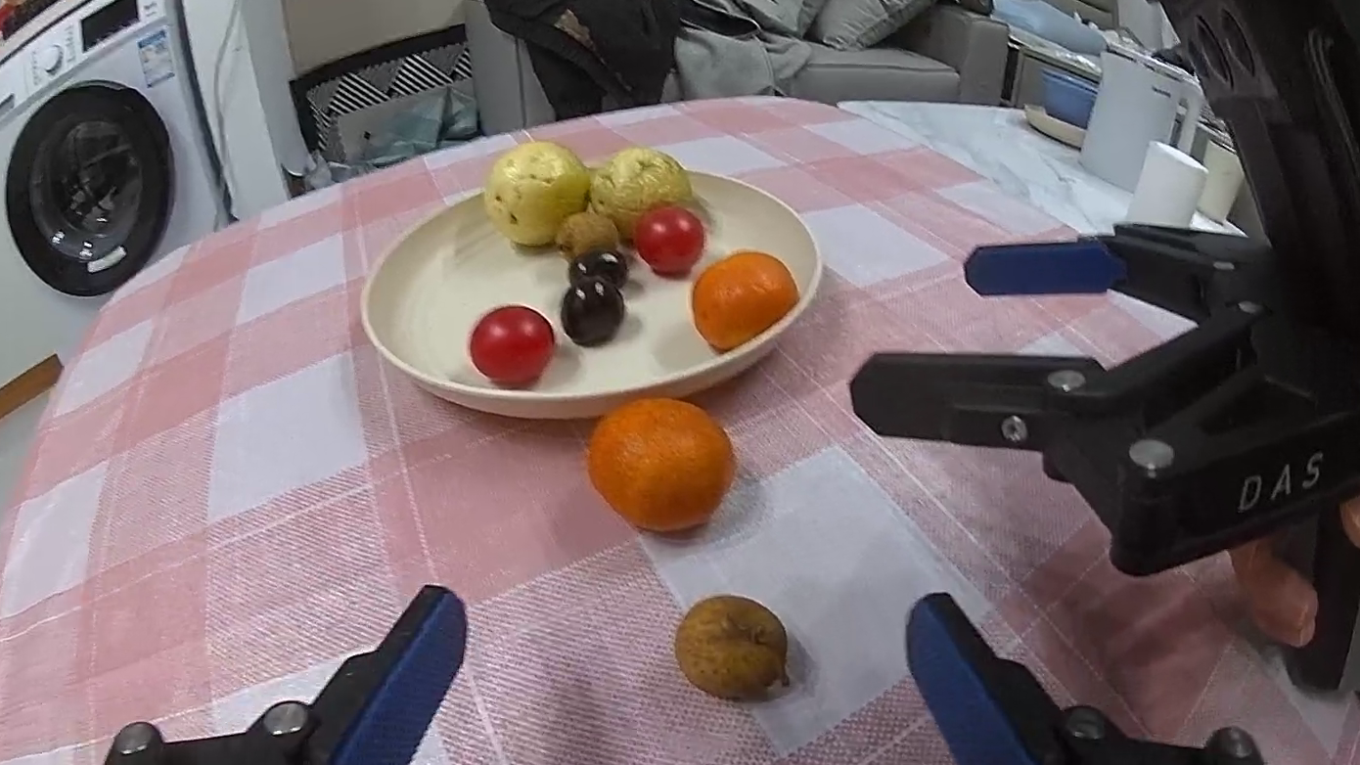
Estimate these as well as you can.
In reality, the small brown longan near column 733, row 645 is 26 mm wide.
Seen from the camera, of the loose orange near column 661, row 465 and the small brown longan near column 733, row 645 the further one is the loose orange.
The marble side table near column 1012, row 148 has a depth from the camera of 781 mm.
